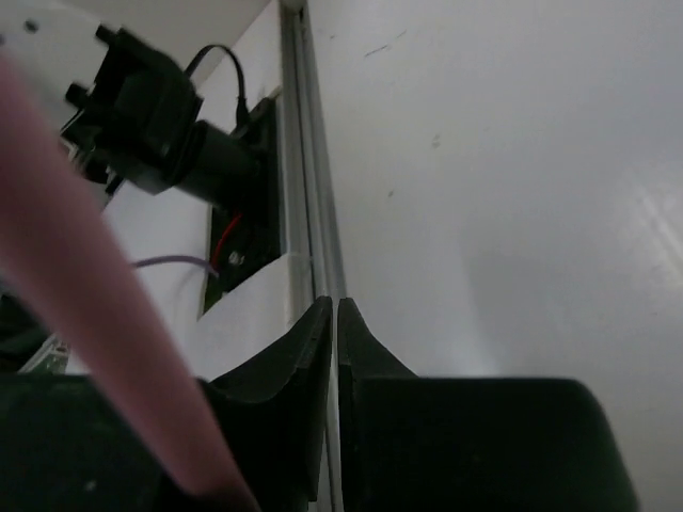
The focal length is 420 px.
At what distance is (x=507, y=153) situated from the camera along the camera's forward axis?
20.7 centimetres

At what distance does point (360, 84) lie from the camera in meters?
0.328

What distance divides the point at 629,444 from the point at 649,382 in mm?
133

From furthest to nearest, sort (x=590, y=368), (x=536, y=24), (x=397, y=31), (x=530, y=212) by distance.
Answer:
1. (x=397, y=31)
2. (x=536, y=24)
3. (x=530, y=212)
4. (x=590, y=368)

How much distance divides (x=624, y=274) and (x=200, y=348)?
0.987 feet

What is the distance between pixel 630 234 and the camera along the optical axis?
15.6 centimetres

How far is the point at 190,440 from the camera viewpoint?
0.126ft

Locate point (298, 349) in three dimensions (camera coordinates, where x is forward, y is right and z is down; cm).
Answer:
(9.5, -1.2, 2.2)

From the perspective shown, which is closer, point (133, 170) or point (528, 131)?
point (528, 131)

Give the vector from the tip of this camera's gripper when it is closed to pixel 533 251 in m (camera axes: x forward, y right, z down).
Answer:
(0.031, 0.084, -0.020)

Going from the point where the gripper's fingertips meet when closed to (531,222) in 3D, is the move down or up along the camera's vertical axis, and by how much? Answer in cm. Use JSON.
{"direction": "up", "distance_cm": 3.3}

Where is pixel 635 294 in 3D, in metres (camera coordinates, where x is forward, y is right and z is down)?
(0.147, 0.101, 0.015)

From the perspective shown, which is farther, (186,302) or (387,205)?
(186,302)

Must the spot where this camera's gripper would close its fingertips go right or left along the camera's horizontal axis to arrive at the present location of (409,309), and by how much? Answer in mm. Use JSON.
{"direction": "right", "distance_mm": 36}

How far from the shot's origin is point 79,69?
0.260 m

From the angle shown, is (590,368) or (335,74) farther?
(335,74)

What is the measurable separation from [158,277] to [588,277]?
447mm

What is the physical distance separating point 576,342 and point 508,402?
144 millimetres

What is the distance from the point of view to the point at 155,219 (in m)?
0.565

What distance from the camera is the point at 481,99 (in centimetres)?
23.3

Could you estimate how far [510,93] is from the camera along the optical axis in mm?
220

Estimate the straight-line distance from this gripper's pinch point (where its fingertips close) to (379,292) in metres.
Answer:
0.087

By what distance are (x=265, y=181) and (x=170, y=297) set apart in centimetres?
17.7

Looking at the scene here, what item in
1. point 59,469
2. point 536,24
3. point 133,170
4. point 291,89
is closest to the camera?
point 59,469

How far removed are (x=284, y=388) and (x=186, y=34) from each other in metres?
0.608

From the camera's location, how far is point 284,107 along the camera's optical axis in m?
0.390

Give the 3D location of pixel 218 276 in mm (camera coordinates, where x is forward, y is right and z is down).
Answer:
(360, -114, 20)
